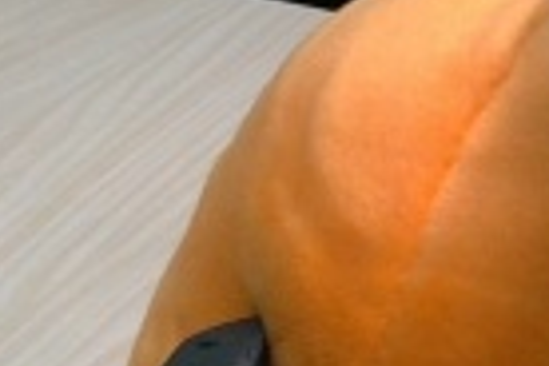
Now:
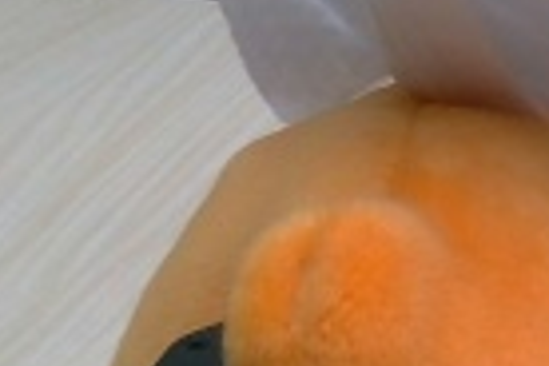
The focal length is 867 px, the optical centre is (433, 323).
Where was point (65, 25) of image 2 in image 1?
[85, 17]
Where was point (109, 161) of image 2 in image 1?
[112, 161]
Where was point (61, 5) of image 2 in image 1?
out of view
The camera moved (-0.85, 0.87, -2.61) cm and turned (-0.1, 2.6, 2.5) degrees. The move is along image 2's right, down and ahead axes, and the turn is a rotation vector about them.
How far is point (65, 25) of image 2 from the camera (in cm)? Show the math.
Same point in image 1: (85, 17)
Lens distortion: small
With the camera's turn undone = (85, 17) rotated by (0.1, -2.6, -2.5) degrees = (25, 26)
Disparity in x = 25 - 65 = -40 px
Pixels from centre = 25 - 433 = -408 px
Depth = (focal length * move right - pixels from centre * move ahead) / disparity = (867 * (-0.85) - (-408) * (-2.61)) / (-40) = (-736.95 - 1064.88) / (-40) = -1801.83 / (-40) = 45.0 cm
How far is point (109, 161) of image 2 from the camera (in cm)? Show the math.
Same point in image 1: (112, 161)
Lens distortion: small
With the camera's turn undone = (112, 161) rotated by (0.1, -2.6, -2.5) degrees = (59, 172)
Disparity in x = 59 - 109 = -50 px
Pixels from centre = 59 - 433 = -374 px
Depth = (focal length * move right - pixels from centre * move ahead) / disparity = (867 * (-0.85) - (-374) * (-2.61)) / (-50) = (-736.95 - 976.14) / (-50) = -1713.09 / (-50) = 34.3 cm
